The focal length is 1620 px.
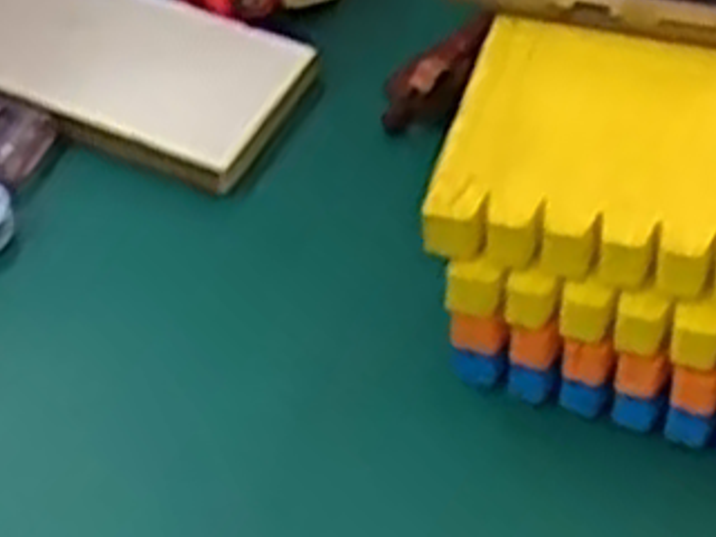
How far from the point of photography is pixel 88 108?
0.390 metres

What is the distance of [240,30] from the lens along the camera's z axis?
407 millimetres

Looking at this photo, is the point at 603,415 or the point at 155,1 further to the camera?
the point at 155,1

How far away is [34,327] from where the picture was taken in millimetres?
362

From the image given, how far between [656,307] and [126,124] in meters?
0.140

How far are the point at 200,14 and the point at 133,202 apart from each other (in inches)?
2.28

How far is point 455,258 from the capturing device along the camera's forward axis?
12.83 inches

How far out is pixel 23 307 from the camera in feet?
1.198

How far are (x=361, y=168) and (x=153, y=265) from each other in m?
0.058

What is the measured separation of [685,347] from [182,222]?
4.93 inches

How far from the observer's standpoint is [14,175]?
37.6 cm

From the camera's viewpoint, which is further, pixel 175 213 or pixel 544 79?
pixel 175 213

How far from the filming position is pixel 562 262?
0.320m

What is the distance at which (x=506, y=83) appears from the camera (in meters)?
0.343

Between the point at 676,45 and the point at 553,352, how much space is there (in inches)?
2.86

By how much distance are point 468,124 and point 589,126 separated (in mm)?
25

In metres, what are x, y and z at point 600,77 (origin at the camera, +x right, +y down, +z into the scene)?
(0.052, -0.041, 0.344)

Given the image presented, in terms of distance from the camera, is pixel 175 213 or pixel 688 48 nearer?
pixel 688 48

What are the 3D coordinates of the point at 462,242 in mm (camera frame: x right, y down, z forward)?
(21, -5, 323)

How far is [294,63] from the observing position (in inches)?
15.79

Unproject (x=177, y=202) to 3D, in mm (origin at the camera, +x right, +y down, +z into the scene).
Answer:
(-43, -16, 383)
